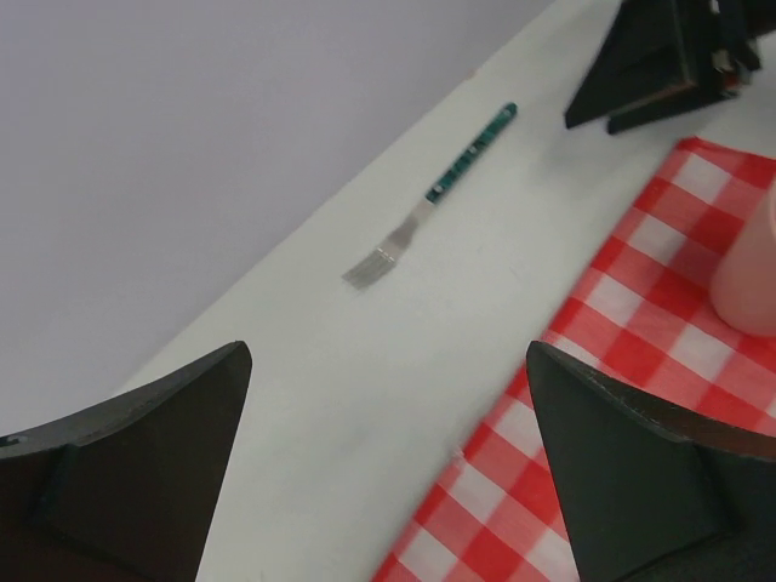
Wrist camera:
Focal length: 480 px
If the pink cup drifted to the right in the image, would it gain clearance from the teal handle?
Yes
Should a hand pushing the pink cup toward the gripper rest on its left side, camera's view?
No
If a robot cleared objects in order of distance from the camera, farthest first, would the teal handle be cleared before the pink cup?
Yes
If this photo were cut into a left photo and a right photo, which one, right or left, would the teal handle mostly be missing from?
Left
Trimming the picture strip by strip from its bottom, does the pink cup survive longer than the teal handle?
No
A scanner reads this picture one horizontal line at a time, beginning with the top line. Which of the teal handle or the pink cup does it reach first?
The teal handle
